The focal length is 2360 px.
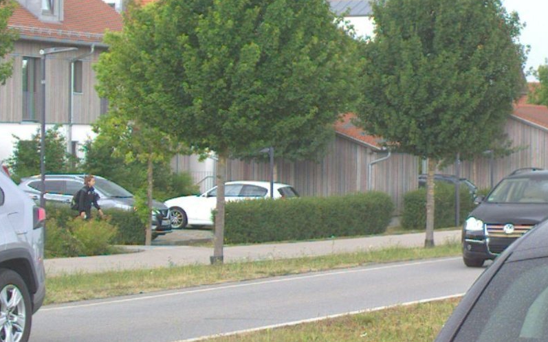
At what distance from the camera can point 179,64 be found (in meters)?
40.7

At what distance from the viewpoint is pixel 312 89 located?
4061 centimetres

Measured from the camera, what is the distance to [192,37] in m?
40.6

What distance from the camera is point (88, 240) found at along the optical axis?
154ft

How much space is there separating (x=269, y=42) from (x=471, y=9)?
12064mm

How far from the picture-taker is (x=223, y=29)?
40179 millimetres

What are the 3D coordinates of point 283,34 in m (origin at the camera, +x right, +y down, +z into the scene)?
(0.17, -2.33, 40.53)

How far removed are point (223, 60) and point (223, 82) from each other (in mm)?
378

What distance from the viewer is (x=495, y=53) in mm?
51909

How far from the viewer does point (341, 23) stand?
1625 inches

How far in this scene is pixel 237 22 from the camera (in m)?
40.4

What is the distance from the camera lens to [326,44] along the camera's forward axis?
1604 inches

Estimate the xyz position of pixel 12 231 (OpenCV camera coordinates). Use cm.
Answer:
(-197, 45, 1772)

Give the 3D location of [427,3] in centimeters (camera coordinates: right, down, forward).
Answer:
(339, -368, 5209)
